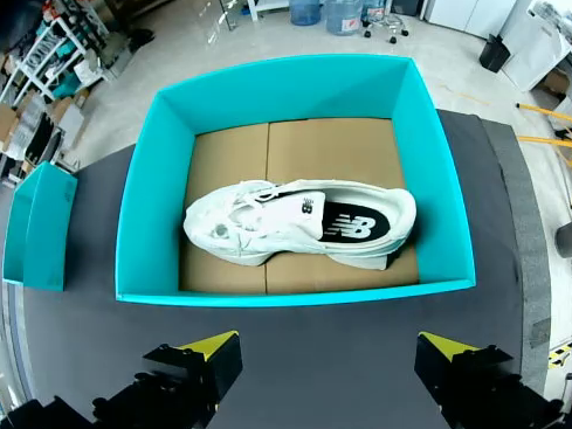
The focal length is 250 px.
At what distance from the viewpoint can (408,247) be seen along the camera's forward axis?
1.000 ft

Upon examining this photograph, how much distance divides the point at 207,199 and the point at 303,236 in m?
0.149

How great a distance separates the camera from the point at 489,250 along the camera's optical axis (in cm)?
28.7

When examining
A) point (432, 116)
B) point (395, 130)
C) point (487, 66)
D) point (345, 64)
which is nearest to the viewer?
point (432, 116)

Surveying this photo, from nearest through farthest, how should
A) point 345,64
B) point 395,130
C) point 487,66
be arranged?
point 345,64 → point 395,130 → point 487,66

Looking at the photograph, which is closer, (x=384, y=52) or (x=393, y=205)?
(x=393, y=205)

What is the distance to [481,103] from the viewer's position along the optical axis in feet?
4.048

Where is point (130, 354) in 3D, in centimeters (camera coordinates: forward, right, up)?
(33.6, -30.6, -23.9)

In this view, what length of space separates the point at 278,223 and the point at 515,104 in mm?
2256

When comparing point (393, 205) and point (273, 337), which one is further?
point (273, 337)

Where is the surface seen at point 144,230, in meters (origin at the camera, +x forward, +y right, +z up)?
(0.287, -0.189, -0.015)

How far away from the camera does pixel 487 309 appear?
260 mm

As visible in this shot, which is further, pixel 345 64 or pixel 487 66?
pixel 487 66

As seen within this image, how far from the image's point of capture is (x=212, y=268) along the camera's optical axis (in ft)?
1.149

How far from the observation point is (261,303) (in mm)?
191

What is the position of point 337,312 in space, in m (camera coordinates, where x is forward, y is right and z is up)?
(0.304, 0.066, -0.131)

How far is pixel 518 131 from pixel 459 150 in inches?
64.82

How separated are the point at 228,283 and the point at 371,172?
26.5 cm

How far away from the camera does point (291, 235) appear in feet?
0.796

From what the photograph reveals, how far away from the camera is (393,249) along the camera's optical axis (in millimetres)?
246

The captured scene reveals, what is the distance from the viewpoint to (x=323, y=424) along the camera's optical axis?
10.01 inches

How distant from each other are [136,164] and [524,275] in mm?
617

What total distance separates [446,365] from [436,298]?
27.6 cm
